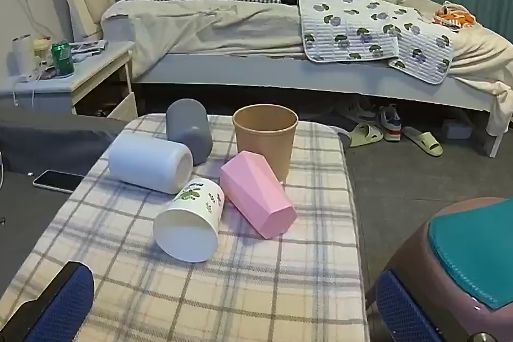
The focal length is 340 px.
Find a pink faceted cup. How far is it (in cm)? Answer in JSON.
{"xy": [258, 202], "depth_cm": 37.9}
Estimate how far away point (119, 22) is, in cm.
136.2
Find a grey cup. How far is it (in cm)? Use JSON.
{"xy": [188, 130], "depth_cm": 49.2}
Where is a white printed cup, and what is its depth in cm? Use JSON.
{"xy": [190, 219], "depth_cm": 34.2}
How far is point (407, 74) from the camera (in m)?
1.261
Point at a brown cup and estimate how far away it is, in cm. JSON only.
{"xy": [265, 137], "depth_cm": 43.7}
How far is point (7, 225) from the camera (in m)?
0.673
